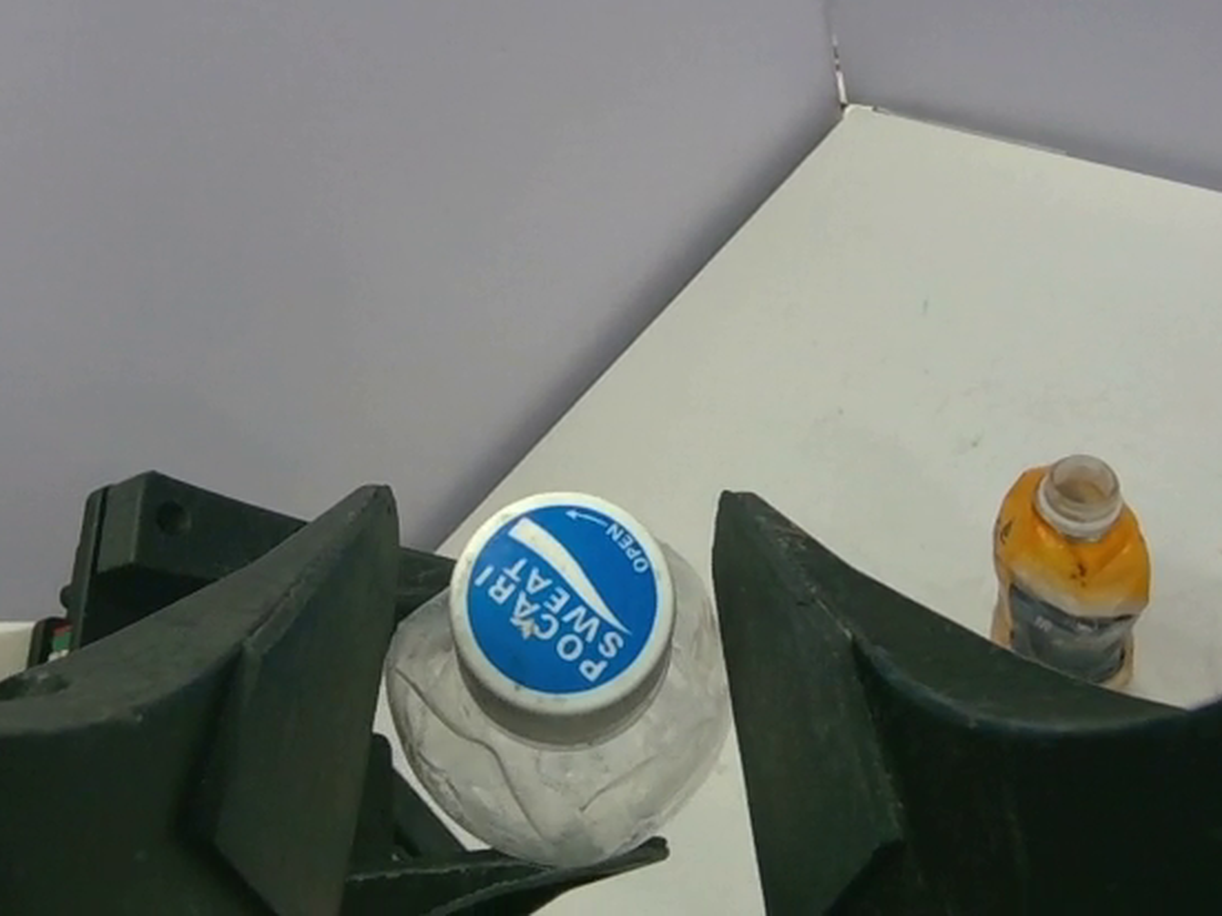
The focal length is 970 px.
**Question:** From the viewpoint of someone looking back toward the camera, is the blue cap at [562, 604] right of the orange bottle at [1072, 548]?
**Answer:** Yes

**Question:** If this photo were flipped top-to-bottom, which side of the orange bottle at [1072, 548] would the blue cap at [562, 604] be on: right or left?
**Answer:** Left

